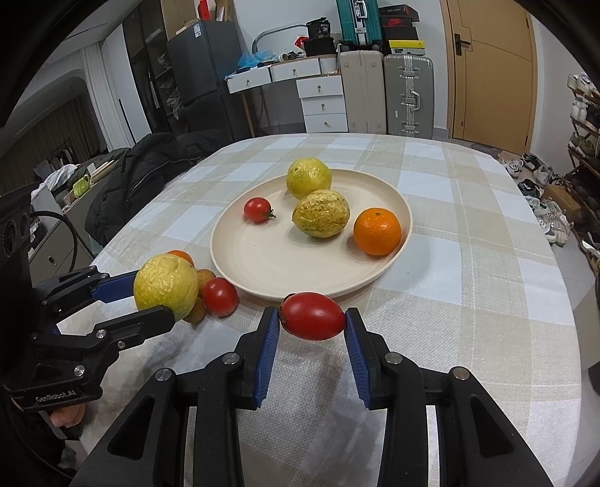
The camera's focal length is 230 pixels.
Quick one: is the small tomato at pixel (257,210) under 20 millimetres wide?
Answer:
No
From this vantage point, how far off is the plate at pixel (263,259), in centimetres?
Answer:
21.7 centimetres
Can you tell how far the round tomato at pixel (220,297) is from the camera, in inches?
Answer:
6.7 inches
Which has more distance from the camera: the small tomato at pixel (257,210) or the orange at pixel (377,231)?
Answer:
The small tomato
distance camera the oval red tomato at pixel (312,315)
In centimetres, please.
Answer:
10.8 centimetres
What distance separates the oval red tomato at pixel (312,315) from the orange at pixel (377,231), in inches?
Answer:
3.9 inches
